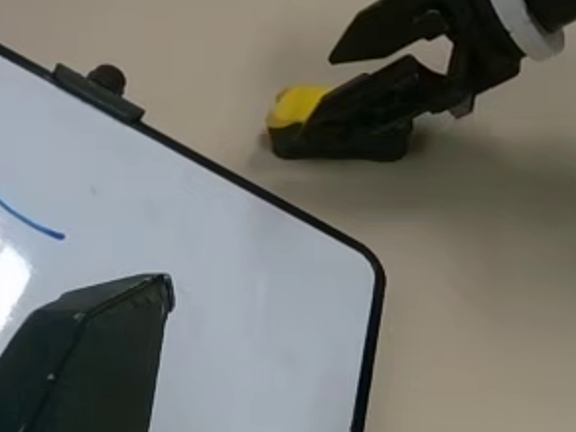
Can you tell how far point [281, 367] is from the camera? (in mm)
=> 248 millimeters
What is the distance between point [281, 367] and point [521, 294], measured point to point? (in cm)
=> 10.8 centimeters
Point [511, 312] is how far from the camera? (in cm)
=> 29.3 centimeters
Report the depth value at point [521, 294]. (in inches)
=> 11.8 inches
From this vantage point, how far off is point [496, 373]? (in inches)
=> 10.8 inches
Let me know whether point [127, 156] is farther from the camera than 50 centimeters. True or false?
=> false
